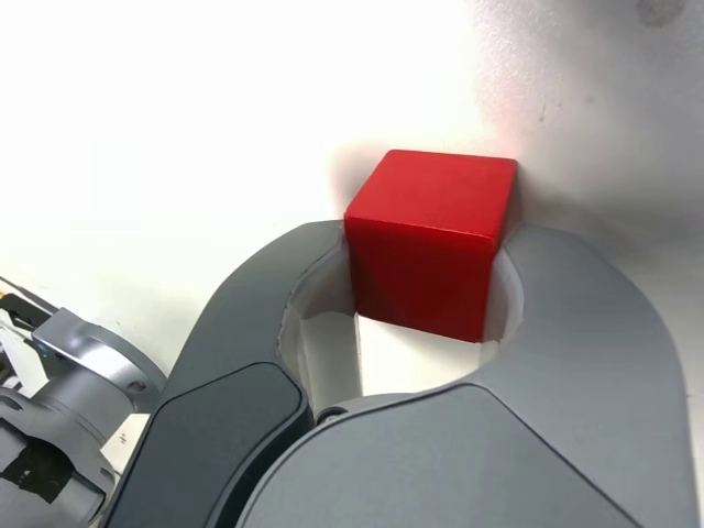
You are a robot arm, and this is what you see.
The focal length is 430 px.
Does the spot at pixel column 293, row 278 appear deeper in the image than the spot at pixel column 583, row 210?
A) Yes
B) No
B
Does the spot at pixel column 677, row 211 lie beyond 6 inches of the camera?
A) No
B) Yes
A
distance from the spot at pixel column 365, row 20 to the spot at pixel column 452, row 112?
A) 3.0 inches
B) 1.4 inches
B
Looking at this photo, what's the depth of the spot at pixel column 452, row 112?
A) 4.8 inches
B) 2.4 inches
A
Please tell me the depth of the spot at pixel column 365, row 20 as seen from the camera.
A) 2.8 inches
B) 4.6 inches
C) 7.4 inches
B
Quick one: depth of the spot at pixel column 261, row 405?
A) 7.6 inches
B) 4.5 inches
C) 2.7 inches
C
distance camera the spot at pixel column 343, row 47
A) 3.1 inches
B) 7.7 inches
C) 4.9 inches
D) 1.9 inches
C
